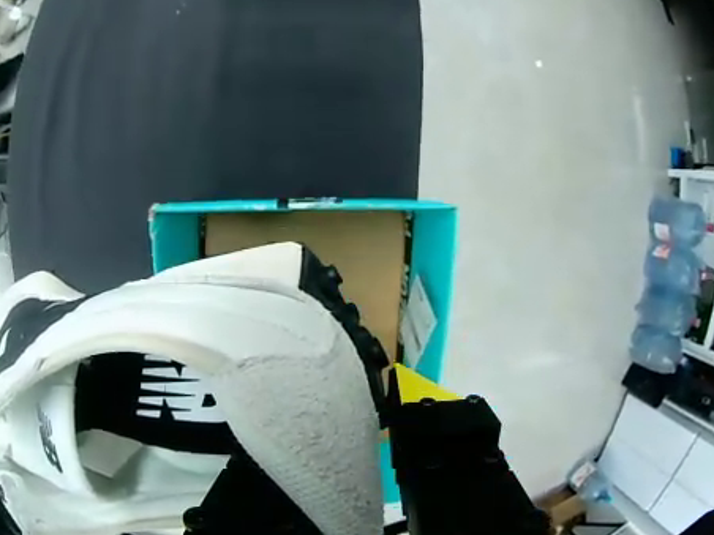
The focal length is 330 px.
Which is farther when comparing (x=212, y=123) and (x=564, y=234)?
(x=564, y=234)

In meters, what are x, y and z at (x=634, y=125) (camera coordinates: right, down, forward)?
(1.690, -0.842, 1.376)

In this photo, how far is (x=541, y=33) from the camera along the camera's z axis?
1172 millimetres

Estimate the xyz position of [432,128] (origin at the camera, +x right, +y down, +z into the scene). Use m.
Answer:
(0.291, -0.541, 1.203)

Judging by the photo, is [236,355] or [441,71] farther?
[441,71]

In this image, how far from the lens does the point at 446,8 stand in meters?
1.09

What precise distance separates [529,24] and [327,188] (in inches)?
61.86

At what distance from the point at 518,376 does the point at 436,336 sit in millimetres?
1501

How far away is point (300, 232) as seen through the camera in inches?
16.87

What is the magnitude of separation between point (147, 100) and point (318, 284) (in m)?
0.43

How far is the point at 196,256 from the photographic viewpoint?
0.39m

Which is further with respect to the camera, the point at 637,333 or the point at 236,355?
the point at 637,333

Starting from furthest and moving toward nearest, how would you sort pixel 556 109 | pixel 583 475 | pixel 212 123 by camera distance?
1. pixel 583 475
2. pixel 556 109
3. pixel 212 123

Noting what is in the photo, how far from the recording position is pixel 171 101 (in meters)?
0.36

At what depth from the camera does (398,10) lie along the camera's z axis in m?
0.39

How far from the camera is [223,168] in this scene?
0.40 meters

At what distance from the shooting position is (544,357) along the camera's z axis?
1548 millimetres

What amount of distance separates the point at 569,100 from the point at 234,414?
1833 mm

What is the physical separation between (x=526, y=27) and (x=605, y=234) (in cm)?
117.8

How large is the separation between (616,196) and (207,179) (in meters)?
1.98

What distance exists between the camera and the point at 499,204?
1.31m

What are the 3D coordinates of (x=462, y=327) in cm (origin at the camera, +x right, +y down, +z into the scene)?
(45.8, 26.8, 140.6)

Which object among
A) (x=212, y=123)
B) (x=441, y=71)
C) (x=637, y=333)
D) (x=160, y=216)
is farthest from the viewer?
(x=637, y=333)
